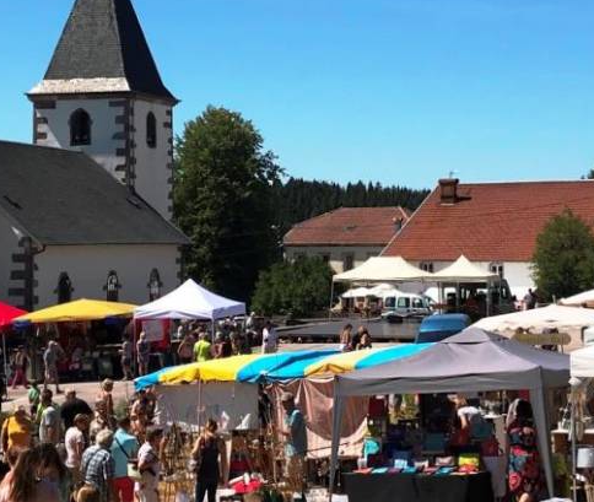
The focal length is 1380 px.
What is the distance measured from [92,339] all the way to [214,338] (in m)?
7.17

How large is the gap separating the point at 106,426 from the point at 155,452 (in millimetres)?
3170

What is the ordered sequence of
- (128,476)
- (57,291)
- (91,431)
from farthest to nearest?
(57,291) > (91,431) > (128,476)

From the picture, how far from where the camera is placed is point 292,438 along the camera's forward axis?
17712 mm

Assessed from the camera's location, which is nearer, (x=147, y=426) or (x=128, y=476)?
(x=128, y=476)

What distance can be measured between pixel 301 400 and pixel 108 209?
29.7 meters

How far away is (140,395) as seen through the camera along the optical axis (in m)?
21.6

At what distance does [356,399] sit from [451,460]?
420 centimetres

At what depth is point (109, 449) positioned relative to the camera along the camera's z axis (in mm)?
14222

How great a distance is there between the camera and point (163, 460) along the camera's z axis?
19.6 metres

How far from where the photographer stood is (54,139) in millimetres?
52013

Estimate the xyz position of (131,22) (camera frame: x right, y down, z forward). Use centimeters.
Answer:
(-628, -868, 5240)

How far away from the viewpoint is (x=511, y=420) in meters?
16.2

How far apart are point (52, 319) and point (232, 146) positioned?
122ft

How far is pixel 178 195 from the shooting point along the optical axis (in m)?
68.1

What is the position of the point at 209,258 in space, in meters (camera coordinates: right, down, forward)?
(-4.24, 0.35, 66.72)

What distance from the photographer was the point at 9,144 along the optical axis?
1892 inches

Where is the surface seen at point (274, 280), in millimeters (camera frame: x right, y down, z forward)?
(-941, 1219, 57187)

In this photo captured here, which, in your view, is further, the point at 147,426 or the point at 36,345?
the point at 36,345

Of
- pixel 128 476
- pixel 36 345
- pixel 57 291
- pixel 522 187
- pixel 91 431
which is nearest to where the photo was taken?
pixel 128 476

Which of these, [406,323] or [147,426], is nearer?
[147,426]

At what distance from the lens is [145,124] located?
5264cm

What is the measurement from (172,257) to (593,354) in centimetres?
3694
